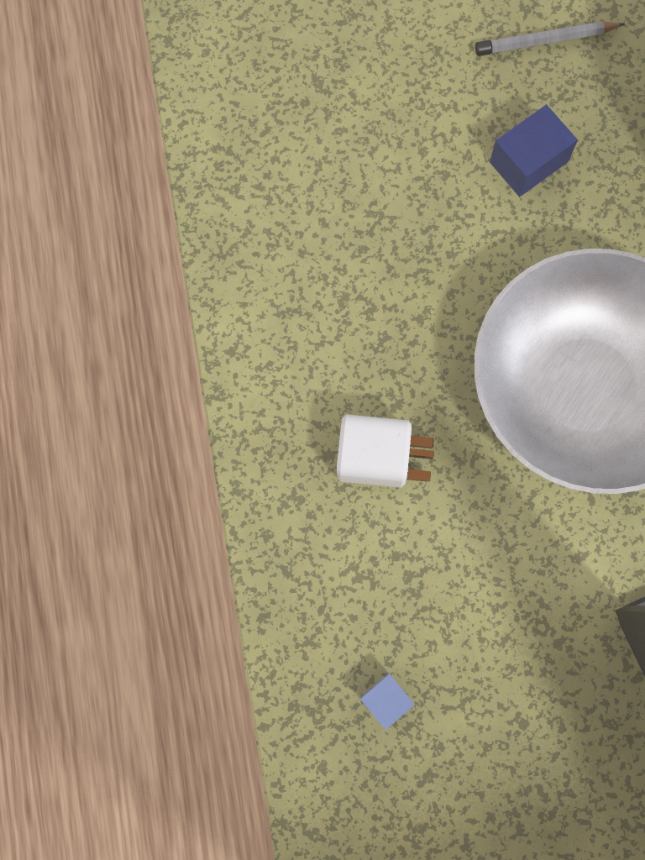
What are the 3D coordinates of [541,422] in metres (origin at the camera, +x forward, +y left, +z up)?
(0.671, -0.143, 0.005)

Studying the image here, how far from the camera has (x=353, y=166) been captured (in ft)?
2.36

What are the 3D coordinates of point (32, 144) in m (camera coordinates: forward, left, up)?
(1.672, 0.474, 0.467)

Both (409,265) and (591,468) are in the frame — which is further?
(409,265)

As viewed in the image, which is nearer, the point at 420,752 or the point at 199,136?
the point at 420,752

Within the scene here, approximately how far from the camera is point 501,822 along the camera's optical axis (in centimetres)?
62.5

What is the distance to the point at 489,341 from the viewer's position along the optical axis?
65.6 centimetres

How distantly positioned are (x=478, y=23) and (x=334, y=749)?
0.51m

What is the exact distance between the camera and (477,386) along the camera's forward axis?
0.64 meters

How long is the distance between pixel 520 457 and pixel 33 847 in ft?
3.72

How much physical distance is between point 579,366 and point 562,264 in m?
0.07

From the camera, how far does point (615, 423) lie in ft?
2.20

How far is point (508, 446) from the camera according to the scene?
62.7cm

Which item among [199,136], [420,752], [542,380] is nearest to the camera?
[420,752]

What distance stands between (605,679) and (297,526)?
216mm

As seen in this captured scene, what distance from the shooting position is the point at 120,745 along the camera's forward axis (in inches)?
57.92

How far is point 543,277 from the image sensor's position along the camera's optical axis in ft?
2.17
